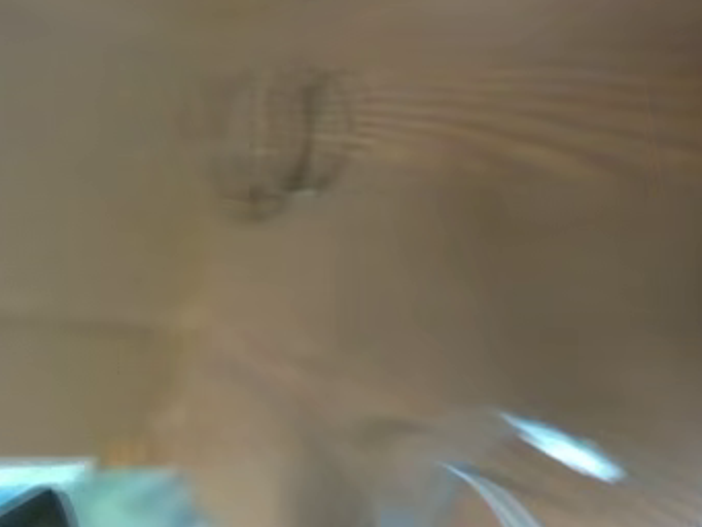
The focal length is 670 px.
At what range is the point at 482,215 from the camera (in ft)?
1.476

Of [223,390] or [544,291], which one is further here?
[223,390]

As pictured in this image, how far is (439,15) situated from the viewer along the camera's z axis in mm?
525

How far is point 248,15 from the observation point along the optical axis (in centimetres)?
89.9

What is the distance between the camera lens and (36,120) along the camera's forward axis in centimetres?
82.8

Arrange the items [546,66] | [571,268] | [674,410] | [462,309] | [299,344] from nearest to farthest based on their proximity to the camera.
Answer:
1. [674,410]
2. [571,268]
3. [546,66]
4. [462,309]
5. [299,344]

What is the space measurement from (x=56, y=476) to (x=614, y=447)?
0.805 m

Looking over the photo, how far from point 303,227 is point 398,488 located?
28.9 cm

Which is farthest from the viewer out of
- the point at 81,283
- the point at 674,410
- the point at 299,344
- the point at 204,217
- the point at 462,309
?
the point at 204,217

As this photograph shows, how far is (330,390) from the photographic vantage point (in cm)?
59.1

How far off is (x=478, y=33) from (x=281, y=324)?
1.154ft

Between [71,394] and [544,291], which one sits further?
[71,394]

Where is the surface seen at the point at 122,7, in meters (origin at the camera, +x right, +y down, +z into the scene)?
(-0.282, -0.317, 0.854)

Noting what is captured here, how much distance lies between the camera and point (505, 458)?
0.402 metres

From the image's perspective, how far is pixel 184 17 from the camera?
891 mm

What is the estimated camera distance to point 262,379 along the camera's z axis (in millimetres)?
713

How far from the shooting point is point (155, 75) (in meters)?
0.885

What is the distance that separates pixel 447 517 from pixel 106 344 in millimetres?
618

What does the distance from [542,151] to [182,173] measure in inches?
24.37

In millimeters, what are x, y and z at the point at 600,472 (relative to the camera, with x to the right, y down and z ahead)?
(132, 111, 342)

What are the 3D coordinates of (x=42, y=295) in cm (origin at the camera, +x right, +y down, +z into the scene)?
(-39.2, 4.2, 86.1)

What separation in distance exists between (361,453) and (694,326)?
11.86 inches

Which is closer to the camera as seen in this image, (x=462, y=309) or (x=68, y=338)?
(x=462, y=309)
